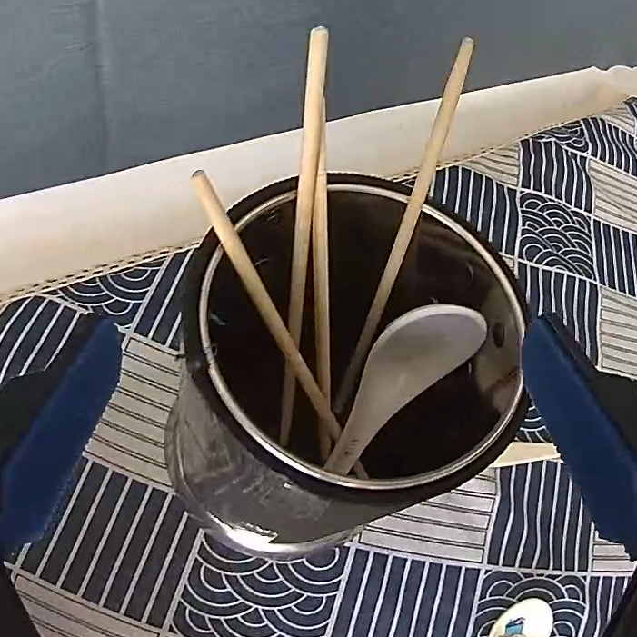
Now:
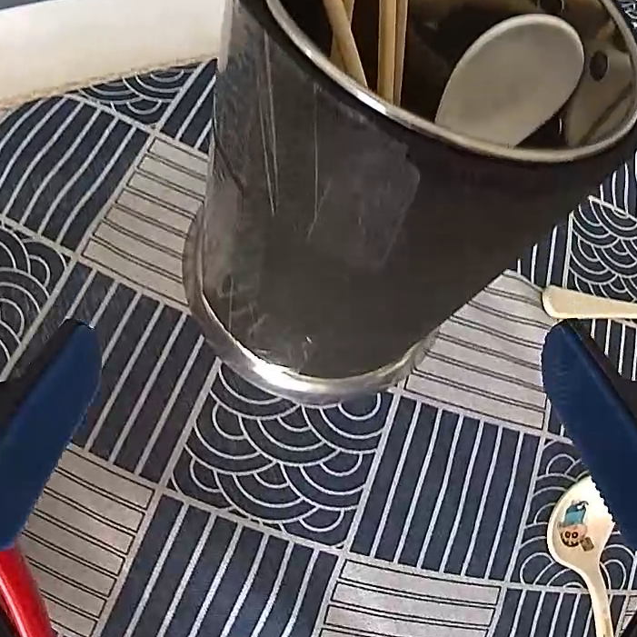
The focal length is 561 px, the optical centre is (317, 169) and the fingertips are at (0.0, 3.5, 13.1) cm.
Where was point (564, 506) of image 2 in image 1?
[504, 622]
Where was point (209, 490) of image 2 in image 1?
[202, 631]
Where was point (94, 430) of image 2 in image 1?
[105, 589]
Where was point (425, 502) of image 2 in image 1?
[381, 628]
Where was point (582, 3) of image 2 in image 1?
[481, 283]
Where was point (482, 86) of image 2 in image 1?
[400, 349]
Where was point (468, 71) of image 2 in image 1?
[388, 341]
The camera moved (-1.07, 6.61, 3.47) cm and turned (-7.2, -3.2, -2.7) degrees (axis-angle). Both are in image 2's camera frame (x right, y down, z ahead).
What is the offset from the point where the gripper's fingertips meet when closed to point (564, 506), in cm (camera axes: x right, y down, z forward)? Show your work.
In image 1: (504, 622)
Lens distortion: noticeable, but triangulation still works here
With the camera's turn undone = (504, 622) rotated by (7.2, 3.2, 2.7) degrees = (503, 531)
Shift in x = 503 - 564 = -61 px
Pixels from centre = 503 - 317 = 186 px
Depth = (focal length × move right - pixels from centre × move ahead) / shift = (561 × (-1.07) - 186 × 3.47) / (-61) = (-600.27 - 645.42) / (-61) = -1245.69 / (-61) = 20.4 cm
Right of the camera ≈ 11.4 cm
Down from the camera ≈ 15.5 cm
From the fingertips = (right, down, depth) - fingertips = (11.4, 15.5, 20.4) - (0.0, 3.5, 13.1) = (11.4, 12.0, 7.3) cm
Between the fingers? no
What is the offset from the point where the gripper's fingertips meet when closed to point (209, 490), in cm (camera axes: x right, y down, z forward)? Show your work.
In image 1: (202, 631)
Lens distortion: too large to triangulate
Depth by eye ≈ 18.6 cm
Right of the camera ≈ -4.1 cm
Down from the camera ≈ 12.3 cm
From the fingertips = (right, down, depth) - fingertips = (-4.1, 12.3, 18.6) - (0.0, 3.5, 13.1) = (-4.1, 8.8, 5.5) cm
Between the fingers? no
